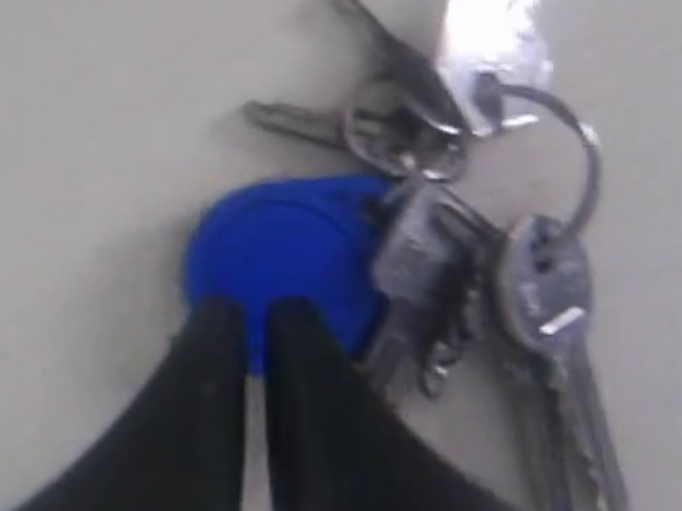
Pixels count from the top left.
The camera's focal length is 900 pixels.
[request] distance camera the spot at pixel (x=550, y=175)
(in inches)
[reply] 6.4 inches from the camera.
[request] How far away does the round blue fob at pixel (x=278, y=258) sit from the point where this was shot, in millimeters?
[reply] The depth is 142 millimeters.
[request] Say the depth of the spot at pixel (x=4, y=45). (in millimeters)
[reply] The depth is 147 millimeters.
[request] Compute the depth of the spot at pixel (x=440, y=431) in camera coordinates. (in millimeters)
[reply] It's 157 millimeters away.
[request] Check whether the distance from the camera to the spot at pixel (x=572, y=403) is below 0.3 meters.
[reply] Yep
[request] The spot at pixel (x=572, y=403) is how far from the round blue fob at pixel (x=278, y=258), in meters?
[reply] It comes to 0.055 meters.
